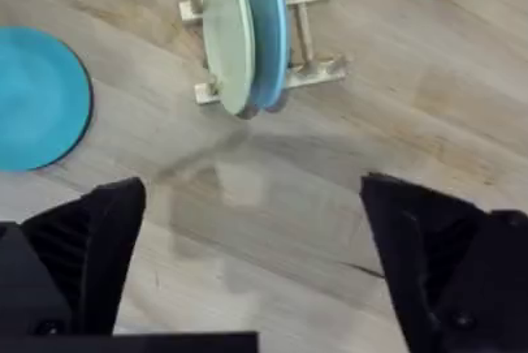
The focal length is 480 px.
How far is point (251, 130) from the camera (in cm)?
40.6
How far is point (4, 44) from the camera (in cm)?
37.9
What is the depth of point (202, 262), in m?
0.40
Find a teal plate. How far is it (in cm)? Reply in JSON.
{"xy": [14, 108], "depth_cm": 38.0}
